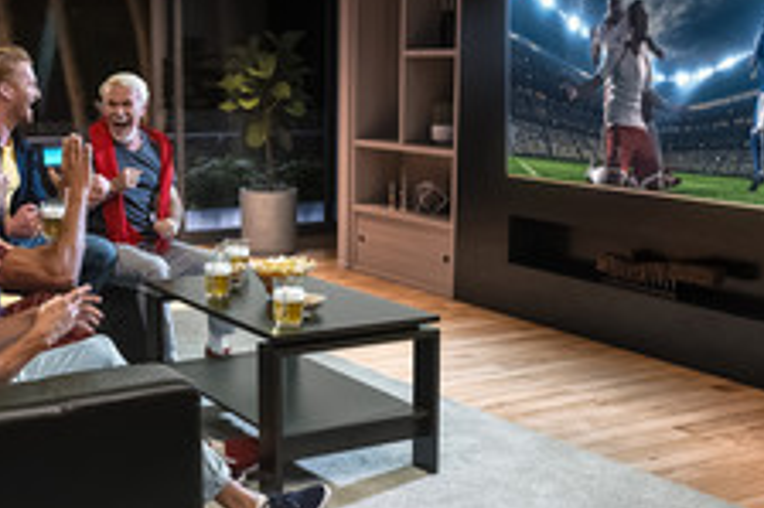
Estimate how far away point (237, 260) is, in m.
3.747
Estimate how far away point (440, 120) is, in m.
6.230
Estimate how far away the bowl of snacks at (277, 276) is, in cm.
340.0
